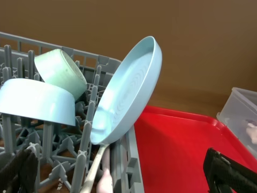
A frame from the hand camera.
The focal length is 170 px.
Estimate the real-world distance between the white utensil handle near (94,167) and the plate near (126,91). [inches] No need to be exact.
About 5 in, straight-line.
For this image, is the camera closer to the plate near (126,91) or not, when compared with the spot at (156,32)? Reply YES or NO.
YES
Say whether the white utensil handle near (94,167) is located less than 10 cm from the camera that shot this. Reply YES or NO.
NO
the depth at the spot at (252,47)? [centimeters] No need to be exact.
Maybe 67 cm.
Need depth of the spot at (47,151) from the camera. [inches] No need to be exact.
The spot at (47,151) sits about 10 in away.
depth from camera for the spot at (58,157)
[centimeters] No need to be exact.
26 cm or so.
